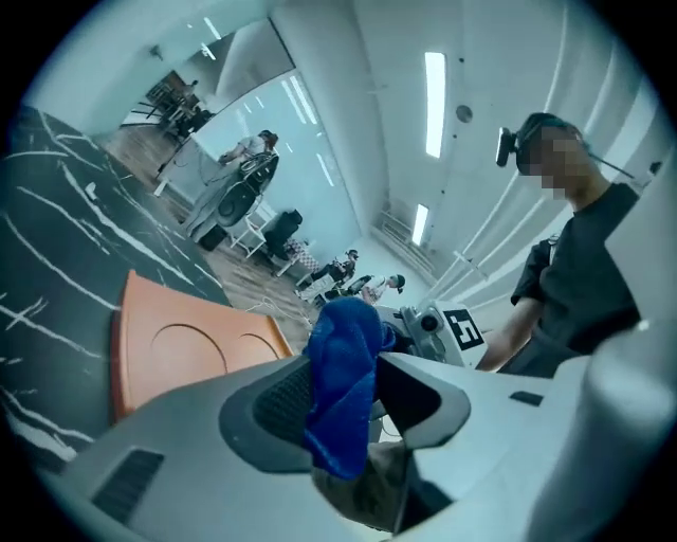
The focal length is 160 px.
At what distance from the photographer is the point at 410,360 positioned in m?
0.09

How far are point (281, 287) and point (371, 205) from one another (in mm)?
3132

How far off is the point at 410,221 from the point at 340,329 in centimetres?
447.1

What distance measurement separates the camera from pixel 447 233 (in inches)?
117.49

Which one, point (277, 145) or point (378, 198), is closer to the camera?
point (277, 145)

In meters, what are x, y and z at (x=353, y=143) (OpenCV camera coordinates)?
(0.245, -2.504, 2.551)

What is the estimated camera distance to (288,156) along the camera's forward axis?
7.376 ft

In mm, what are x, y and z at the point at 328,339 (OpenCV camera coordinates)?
(-7, 36, 84)

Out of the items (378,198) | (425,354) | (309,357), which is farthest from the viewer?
(378,198)

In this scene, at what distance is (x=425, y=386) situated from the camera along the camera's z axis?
63 mm

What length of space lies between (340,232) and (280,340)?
4.17 metres

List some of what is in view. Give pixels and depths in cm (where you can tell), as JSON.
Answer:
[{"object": "cloth", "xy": [344, 382], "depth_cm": 7.4}, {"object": "box", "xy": [181, 343]}]

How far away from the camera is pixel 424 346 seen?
149 millimetres

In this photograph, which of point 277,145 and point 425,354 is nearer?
point 425,354

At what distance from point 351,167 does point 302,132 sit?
124.9 centimetres

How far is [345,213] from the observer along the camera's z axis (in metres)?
3.90

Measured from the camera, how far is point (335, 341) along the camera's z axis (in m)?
0.08

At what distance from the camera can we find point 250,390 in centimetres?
5.7
